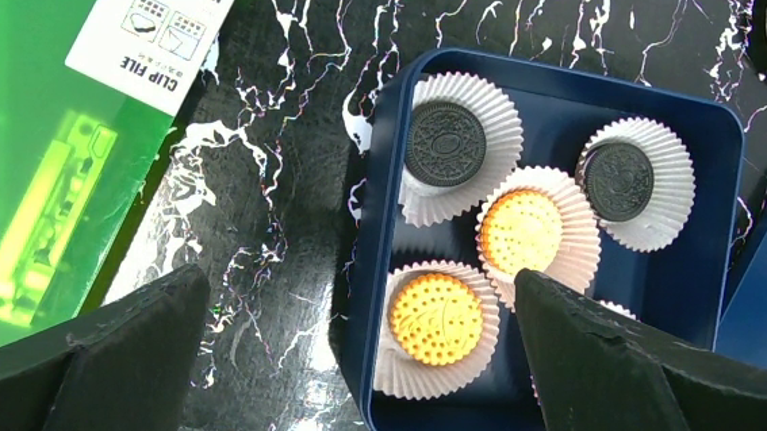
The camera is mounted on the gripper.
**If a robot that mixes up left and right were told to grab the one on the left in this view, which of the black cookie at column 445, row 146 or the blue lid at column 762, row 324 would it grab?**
The blue lid.

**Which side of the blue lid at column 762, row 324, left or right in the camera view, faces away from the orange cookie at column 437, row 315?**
Right.

